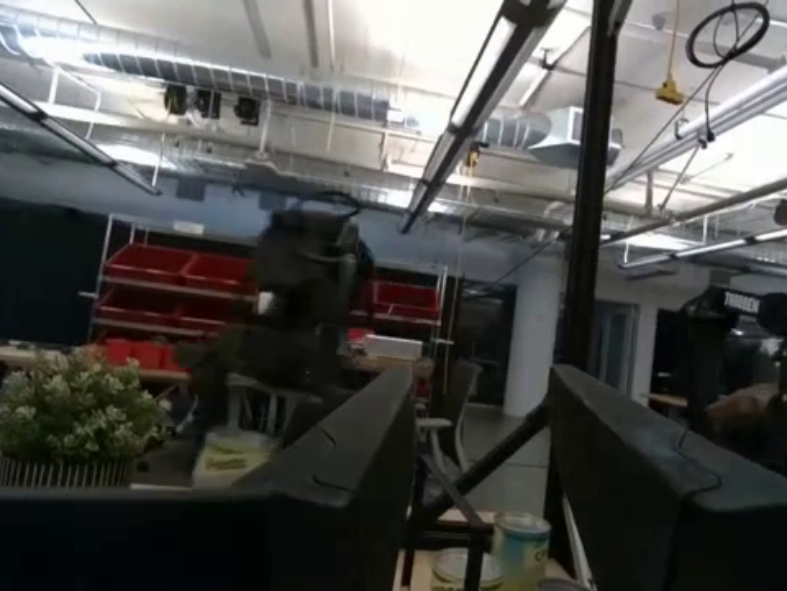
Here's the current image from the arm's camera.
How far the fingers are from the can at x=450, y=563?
The gap is 17.5 inches.
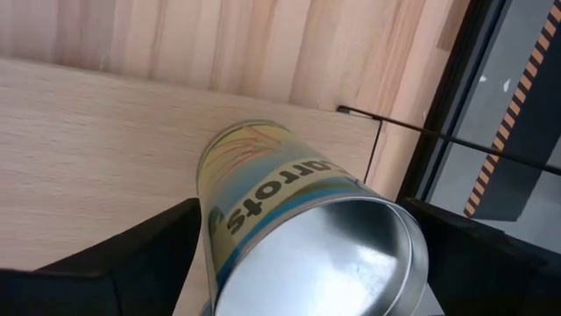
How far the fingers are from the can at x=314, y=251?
The gap is 0.7 inches.
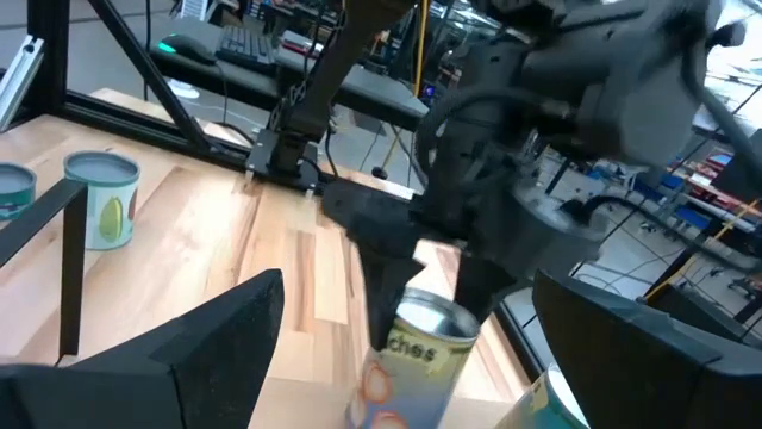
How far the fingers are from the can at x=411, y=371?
The gap is 6.3 inches.
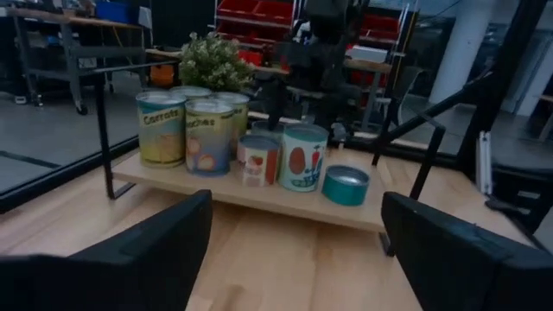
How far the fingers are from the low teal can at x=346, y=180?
The gap is 11.4 inches.
